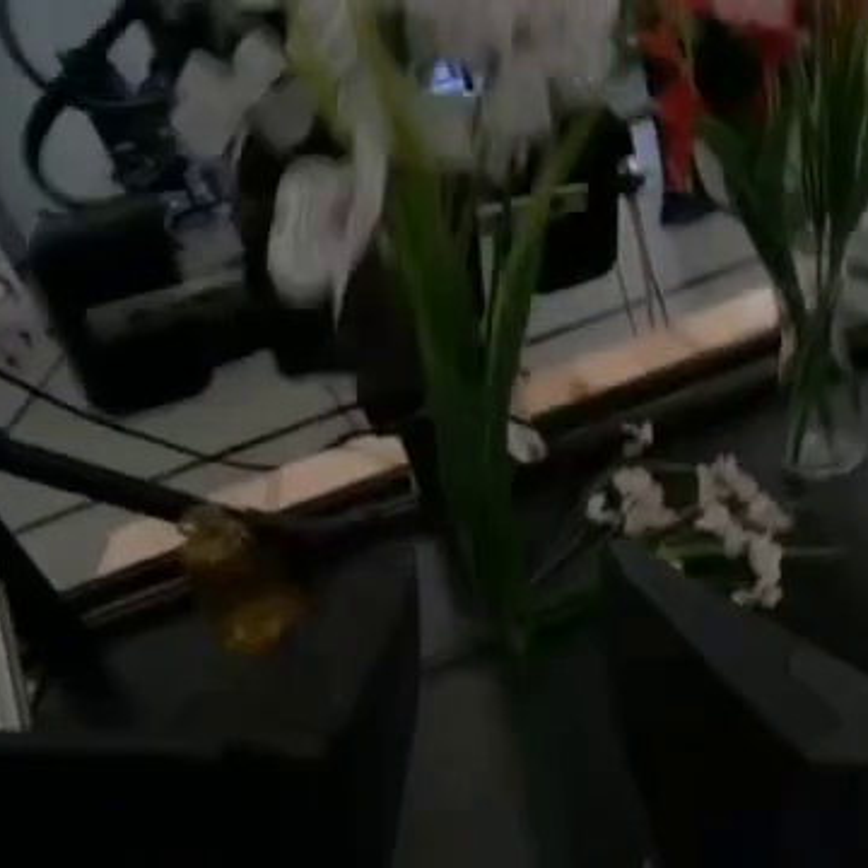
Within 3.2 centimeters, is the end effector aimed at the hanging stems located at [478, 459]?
Yes

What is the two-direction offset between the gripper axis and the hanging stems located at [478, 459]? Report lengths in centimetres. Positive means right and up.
-0.1, -2.1

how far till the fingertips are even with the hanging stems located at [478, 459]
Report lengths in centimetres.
9.3

